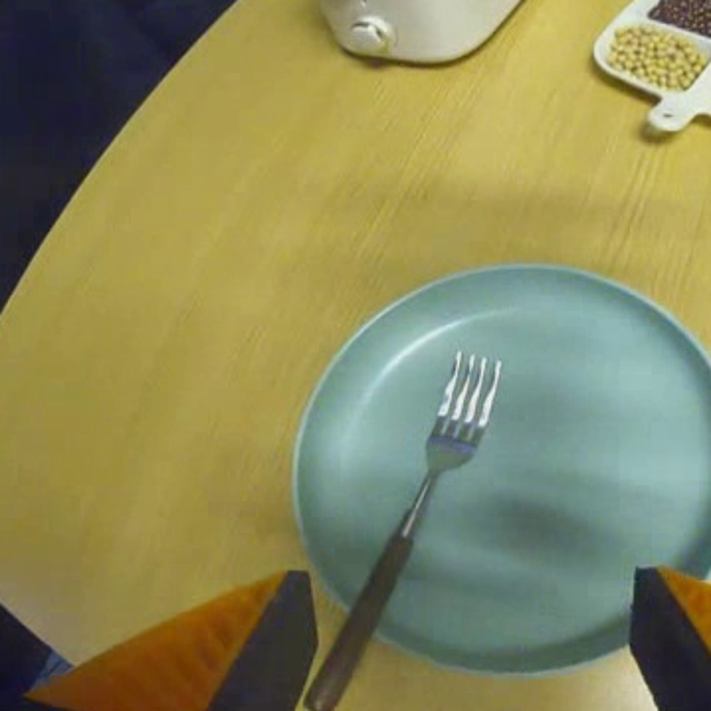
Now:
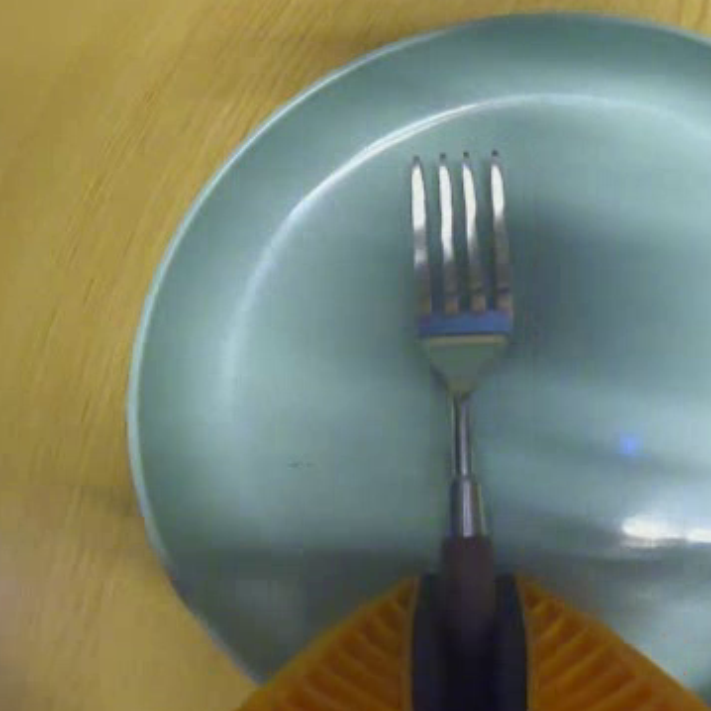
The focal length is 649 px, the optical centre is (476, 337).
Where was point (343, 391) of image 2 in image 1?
[402, 467]
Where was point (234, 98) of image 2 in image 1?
[338, 290]
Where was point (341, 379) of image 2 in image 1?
[402, 461]
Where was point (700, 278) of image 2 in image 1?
[594, 413]
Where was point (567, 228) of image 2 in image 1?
[525, 385]
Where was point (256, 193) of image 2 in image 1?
[360, 360]
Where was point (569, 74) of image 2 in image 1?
[531, 298]
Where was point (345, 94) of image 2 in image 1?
[409, 308]
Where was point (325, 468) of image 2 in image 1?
[390, 507]
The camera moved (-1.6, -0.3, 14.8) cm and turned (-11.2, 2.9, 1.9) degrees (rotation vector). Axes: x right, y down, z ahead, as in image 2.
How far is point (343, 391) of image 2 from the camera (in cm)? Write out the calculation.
Same point in image 1: (402, 467)
Lens distortion: too large to triangulate
Depth by eye ≈ 16.1 cm
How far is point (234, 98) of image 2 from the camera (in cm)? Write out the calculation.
Same point in image 1: (338, 290)
Lens distortion: too large to triangulate
Depth by eye ≈ 19.7 cm
